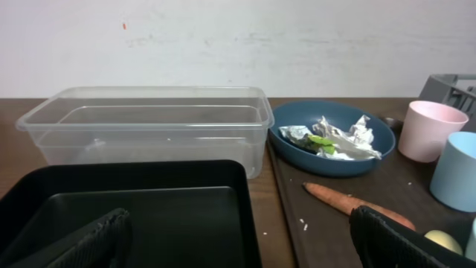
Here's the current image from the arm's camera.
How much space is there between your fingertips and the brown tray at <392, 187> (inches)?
Around 13.3 inches to the brown tray at <392, 187>.
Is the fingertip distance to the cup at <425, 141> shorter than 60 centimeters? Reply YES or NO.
YES
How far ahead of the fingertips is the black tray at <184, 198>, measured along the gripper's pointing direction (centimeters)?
17.9 centimeters from the fingertips.
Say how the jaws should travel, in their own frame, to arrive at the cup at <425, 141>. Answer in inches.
In the end effector's own frame, reaching the cup at <425, 141> takes a move of 11.4 inches to the right, 4.0 inches down and 10.2 inches forward.
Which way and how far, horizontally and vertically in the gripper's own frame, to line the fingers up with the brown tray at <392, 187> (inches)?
The in-plane displacement from the gripper axis to the brown tray at <392, 187> amounts to 8.7 inches to the right and 5.9 inches down.
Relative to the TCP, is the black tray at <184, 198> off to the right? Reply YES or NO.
NO
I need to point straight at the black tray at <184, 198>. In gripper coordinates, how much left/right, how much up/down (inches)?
Move 2.9 inches to the left and 5.7 inches down.
